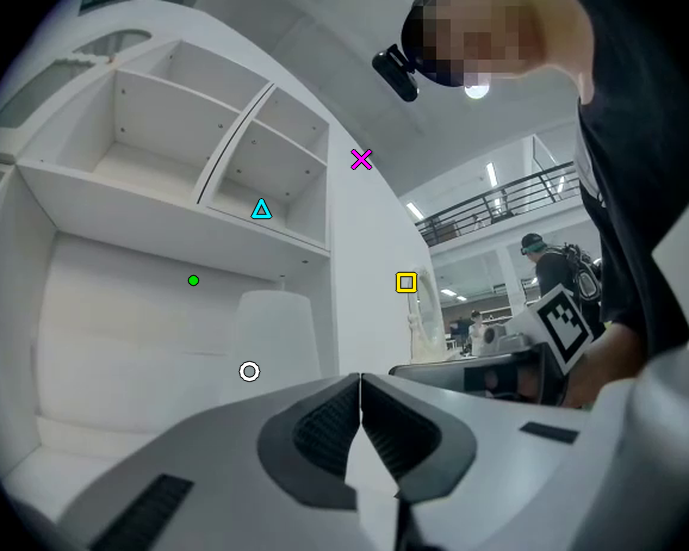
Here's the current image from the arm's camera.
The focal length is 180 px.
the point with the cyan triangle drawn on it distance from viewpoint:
58.6 cm
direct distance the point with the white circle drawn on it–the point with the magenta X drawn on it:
164.8 cm
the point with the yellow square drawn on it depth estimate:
128.4 cm
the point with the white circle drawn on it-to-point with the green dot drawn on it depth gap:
21.2 cm
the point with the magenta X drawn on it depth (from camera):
138.2 cm
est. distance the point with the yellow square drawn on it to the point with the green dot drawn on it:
123.5 cm
